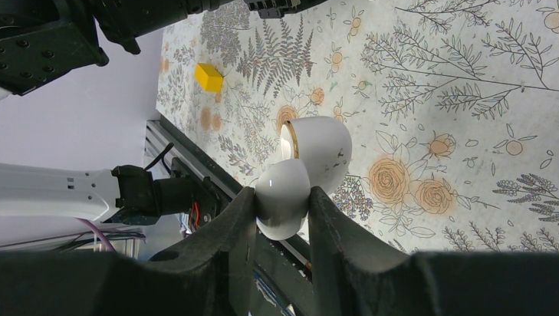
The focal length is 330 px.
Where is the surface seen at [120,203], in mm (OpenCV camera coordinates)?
(-228, 65, 477)

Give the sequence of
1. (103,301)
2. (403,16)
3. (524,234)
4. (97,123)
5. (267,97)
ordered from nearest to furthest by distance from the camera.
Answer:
(103,301) < (524,234) < (403,16) < (267,97) < (97,123)

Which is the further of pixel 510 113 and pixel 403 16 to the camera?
pixel 403 16

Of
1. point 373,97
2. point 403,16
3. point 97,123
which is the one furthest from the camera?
point 97,123

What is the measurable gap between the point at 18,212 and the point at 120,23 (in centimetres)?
31.3

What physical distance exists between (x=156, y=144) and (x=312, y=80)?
0.521 m

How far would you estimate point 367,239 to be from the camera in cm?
8.5

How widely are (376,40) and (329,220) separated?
23.1 cm

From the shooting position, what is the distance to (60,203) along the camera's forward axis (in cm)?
41.4

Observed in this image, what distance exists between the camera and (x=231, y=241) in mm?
85

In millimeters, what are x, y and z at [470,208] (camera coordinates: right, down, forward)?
(134, 35, 230)

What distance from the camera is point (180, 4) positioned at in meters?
0.219

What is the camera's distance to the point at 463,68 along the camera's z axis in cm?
22.9

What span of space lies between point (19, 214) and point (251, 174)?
11.00 inches

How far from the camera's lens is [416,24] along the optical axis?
25.4 centimetres

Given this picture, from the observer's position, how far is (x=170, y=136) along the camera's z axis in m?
0.693

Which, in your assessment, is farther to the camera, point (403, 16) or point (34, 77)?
point (403, 16)

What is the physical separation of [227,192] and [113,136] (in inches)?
16.67

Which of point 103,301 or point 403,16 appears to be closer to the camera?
point 103,301

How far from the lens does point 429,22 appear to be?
247 mm

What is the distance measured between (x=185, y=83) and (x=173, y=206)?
230 millimetres

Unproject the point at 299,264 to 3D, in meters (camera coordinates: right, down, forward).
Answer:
(0.023, 0.122, 0.381)

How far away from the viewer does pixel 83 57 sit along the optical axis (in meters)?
0.213
